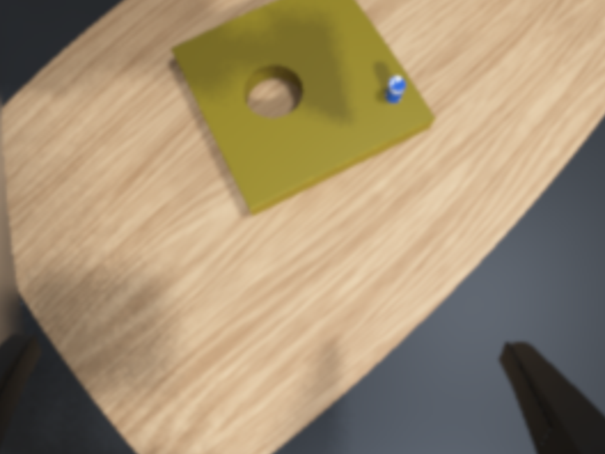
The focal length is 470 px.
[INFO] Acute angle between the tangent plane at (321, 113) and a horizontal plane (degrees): 0°
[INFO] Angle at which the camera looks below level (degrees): 80°
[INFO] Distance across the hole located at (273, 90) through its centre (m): 0.025 meters
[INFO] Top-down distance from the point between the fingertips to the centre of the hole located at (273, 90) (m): 0.101 meters
